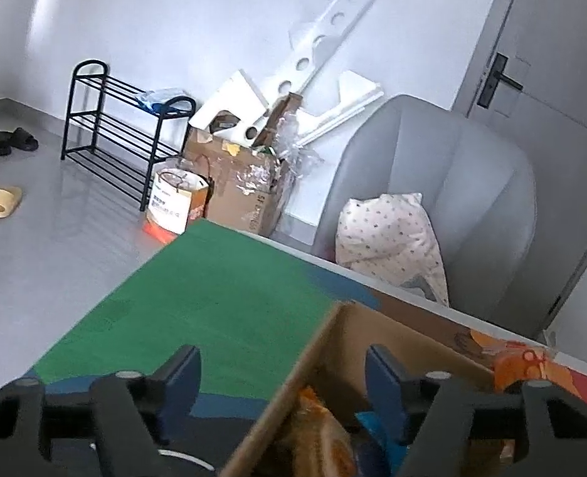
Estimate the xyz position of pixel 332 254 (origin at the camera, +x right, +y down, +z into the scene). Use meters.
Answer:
(0.082, 0.035, 0.998)

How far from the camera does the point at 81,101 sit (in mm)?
2218

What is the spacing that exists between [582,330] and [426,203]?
118.3 centimetres

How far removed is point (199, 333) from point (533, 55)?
1.824 metres

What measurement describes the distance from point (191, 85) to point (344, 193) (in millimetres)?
1349

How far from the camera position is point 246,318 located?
41.5 cm

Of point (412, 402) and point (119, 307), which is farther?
point (119, 307)

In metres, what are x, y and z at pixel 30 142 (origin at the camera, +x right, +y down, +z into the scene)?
(-1.362, -0.503, 2.115)

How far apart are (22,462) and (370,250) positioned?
92.3 centimetres

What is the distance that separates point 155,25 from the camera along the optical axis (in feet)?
6.527

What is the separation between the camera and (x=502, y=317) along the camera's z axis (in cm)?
206.5

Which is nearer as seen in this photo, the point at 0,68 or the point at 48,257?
the point at 48,257

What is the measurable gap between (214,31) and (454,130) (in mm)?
1328

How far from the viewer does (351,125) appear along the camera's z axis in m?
1.848

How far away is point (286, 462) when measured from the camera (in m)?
0.232

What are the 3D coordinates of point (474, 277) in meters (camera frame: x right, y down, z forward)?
(0.413, 0.089, 1.010)

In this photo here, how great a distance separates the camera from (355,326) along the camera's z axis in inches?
11.59

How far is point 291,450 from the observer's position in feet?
0.774

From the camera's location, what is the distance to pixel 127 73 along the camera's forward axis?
6.923 feet

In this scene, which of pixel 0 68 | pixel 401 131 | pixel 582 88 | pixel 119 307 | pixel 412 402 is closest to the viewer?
pixel 412 402

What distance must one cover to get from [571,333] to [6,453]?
2.155 m

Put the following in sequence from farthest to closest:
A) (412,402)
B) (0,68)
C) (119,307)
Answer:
(0,68), (119,307), (412,402)

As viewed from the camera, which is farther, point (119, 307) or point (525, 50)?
point (525, 50)
